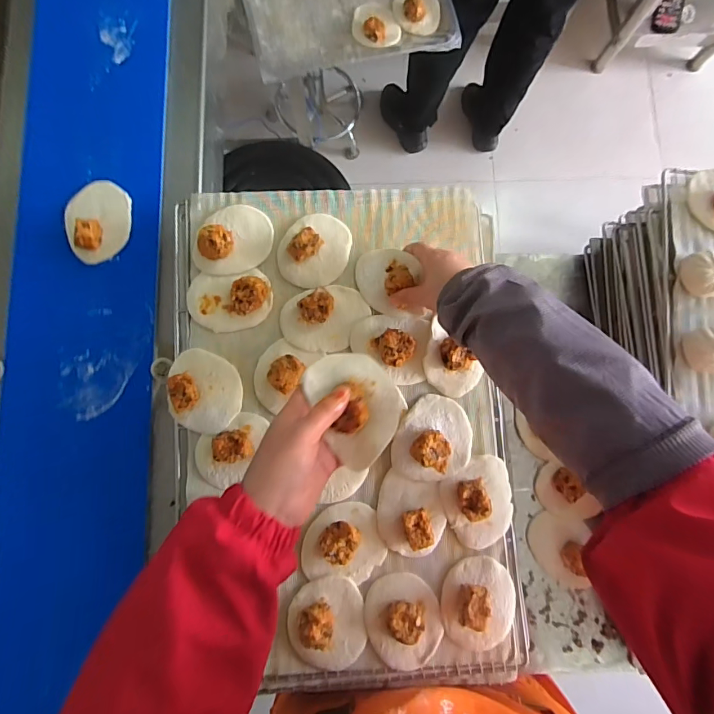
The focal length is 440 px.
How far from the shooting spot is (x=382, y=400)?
40.2 centimetres

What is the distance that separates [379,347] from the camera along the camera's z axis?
1.771 feet

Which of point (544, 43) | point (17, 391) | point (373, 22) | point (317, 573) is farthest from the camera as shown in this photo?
point (544, 43)

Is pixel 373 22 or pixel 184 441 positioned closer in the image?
pixel 184 441

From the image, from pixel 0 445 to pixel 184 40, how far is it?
62.9cm

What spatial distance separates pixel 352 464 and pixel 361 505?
149mm

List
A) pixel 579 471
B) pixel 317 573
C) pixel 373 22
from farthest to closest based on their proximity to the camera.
pixel 373 22
pixel 317 573
pixel 579 471

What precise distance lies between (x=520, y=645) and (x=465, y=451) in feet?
0.783

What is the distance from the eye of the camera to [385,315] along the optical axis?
56.6 cm

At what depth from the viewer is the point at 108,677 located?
293mm

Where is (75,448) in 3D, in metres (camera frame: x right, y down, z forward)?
(-0.403, 0.131, 0.625)

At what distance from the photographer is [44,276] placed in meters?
0.608

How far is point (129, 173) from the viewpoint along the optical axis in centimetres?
62.1

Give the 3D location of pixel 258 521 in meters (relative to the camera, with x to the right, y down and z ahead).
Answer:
(-0.072, 0.120, 0.319)

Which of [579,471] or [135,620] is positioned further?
[579,471]

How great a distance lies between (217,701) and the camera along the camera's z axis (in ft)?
1.022

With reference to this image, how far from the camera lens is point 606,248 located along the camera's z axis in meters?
0.641

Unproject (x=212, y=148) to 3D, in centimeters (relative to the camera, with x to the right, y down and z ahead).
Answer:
(-22.7, -32.8, 68.7)

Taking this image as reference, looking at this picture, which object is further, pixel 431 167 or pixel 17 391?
pixel 431 167

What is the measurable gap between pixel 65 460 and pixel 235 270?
0.376 m

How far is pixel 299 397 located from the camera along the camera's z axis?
40.0cm

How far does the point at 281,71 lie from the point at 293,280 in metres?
0.535

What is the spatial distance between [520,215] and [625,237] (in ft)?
3.397
